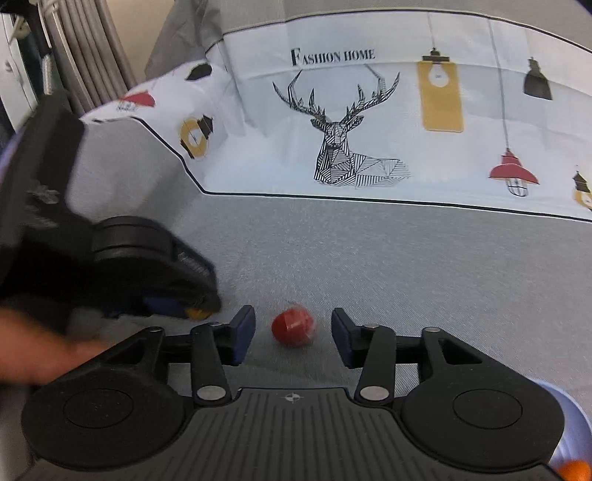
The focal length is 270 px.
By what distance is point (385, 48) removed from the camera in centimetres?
31.0

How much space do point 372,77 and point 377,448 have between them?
42.2 cm

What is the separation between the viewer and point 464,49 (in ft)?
0.853

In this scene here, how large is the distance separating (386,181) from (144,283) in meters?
0.289

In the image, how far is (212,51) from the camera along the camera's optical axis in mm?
397

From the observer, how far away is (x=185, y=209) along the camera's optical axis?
0.346 meters

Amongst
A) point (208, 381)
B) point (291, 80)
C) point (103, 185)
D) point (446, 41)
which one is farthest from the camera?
point (291, 80)

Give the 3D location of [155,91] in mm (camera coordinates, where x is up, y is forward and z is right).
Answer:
(242, 342, -212)

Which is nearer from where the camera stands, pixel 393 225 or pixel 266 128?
pixel 393 225

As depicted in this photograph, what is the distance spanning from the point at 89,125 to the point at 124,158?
106mm

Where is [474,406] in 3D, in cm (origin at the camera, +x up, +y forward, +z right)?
(-3.6, 4.5, 4.1)

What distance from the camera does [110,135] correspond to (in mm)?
259

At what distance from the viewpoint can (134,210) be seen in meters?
0.268

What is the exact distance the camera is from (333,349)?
0.200 meters

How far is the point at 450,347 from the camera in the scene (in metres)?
0.077

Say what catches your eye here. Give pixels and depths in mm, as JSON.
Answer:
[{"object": "small red fruit", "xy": [294, 325], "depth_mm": 195}, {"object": "yellow fruit", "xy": [195, 313], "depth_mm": 227}, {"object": "white cloth panel", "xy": [370, 122], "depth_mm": 350}]

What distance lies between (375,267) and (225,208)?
20.4 centimetres

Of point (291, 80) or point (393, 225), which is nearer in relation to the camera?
point (393, 225)
